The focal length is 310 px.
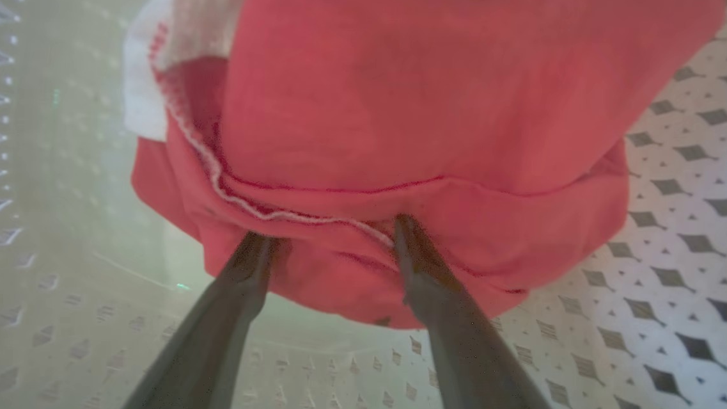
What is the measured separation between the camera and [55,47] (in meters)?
0.082

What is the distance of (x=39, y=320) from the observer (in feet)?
0.341

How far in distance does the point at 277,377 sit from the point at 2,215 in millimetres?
124

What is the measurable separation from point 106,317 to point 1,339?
33 mm

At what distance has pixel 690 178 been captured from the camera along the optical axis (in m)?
0.101

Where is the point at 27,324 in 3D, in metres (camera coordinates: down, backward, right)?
(0.043, -0.100, -0.118)

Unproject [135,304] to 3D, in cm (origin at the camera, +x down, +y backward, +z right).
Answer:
(4.4, -13.2, -10.0)

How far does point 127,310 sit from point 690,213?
0.689 ft

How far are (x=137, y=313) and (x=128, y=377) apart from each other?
25 millimetres

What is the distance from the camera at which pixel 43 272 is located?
0.355ft

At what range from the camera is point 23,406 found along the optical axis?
9.1 cm

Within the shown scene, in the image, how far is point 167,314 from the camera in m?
0.138

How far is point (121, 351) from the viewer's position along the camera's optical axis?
12.1 cm

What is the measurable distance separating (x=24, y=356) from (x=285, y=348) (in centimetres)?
10.0

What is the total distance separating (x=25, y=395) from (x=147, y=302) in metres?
0.049

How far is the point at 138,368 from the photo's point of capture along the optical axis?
12.2cm

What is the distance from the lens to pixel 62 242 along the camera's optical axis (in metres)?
0.113

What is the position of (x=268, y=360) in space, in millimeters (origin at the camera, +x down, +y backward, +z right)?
(75, -151, -46)
